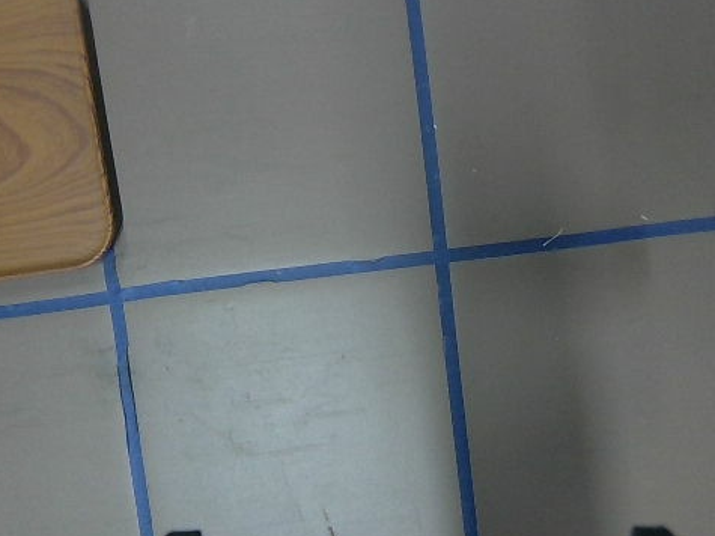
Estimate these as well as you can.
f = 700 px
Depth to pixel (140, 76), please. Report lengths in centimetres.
The camera is 50.8cm from pixel (140, 76).

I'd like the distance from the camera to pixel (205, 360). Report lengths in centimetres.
Close to 51.3cm.

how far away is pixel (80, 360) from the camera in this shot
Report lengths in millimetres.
About 517mm.

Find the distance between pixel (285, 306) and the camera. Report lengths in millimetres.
508mm or so.

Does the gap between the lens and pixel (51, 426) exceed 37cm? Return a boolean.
True

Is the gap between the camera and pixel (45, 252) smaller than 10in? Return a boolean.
False

